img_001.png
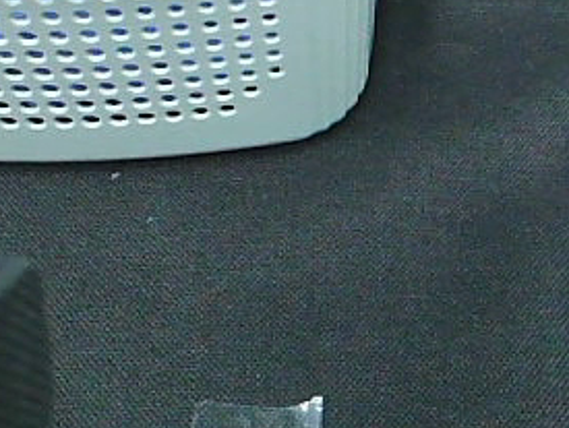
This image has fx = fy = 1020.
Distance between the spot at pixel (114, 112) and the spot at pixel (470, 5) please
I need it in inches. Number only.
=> 7.0
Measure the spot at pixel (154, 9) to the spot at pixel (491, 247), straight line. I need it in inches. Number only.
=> 6.3
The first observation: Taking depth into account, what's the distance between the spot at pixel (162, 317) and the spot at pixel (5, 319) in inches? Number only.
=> 11.4
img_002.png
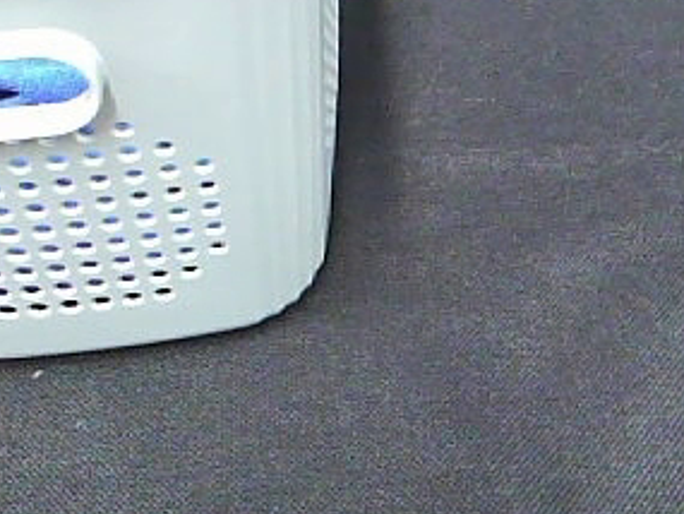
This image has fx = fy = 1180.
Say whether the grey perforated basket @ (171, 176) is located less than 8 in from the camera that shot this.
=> no
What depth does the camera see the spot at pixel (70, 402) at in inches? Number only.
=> 16.6
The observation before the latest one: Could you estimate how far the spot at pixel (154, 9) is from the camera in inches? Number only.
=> 13.7
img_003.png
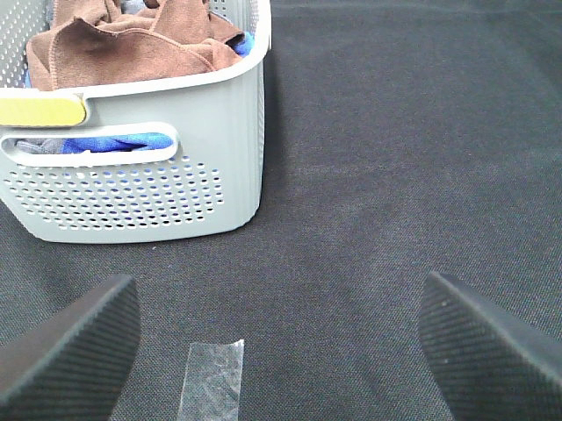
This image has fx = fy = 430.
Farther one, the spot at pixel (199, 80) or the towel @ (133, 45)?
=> towel @ (133, 45)
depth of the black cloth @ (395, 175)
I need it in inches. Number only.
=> 19.0
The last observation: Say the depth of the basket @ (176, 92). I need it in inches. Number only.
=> 11.1
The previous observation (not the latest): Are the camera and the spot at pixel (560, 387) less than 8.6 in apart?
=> no
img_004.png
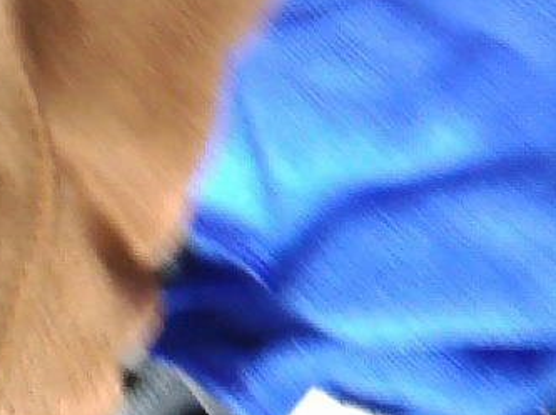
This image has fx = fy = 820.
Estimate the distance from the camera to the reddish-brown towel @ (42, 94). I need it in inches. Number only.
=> 5.6
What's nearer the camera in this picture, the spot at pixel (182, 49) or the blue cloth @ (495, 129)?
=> spot at pixel (182, 49)
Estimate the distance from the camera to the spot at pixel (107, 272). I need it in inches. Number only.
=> 6.8
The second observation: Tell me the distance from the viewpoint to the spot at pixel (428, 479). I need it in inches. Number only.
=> 15.7
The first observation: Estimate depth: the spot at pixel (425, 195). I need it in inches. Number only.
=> 16.5
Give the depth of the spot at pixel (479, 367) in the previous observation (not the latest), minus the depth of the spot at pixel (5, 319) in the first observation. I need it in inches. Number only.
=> -0.9
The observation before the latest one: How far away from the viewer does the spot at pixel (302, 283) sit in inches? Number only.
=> 15.7
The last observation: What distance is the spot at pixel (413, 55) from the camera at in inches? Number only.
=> 6.8
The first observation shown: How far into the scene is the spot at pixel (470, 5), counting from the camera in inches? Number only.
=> 18.6
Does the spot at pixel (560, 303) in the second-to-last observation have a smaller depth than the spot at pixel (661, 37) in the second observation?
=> yes
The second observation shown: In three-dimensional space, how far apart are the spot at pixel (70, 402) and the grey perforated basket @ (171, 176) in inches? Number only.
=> 4.3
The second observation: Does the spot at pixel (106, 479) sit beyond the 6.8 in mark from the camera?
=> yes
